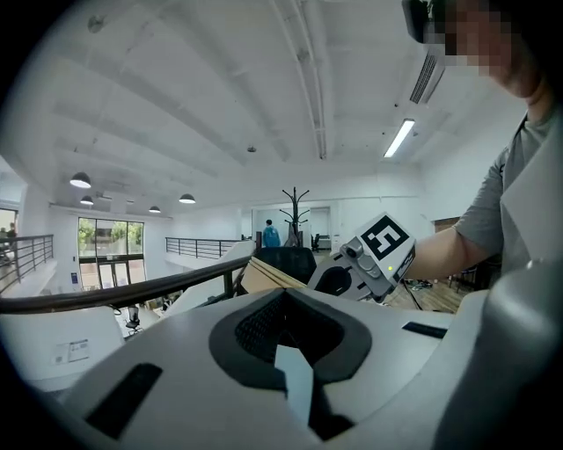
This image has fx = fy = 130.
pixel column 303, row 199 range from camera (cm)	380.9
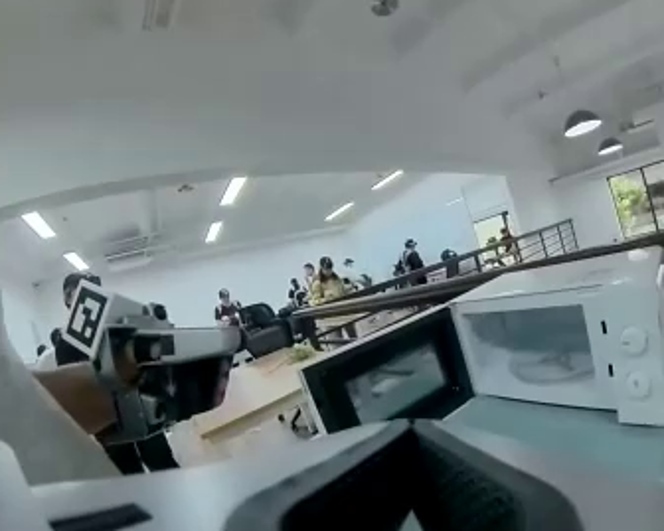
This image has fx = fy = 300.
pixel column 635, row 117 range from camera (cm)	341.9
